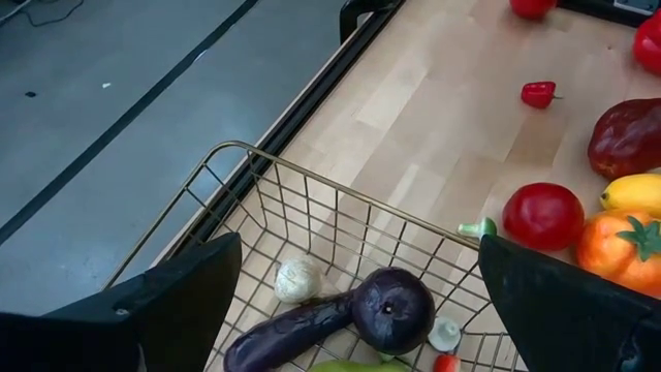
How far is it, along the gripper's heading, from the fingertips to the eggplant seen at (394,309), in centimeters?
approx. 11.7 cm

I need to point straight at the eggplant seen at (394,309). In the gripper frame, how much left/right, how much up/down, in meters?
right by 0.037 m, down by 0.122 m

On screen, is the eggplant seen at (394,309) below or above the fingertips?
below

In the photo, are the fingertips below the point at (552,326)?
no

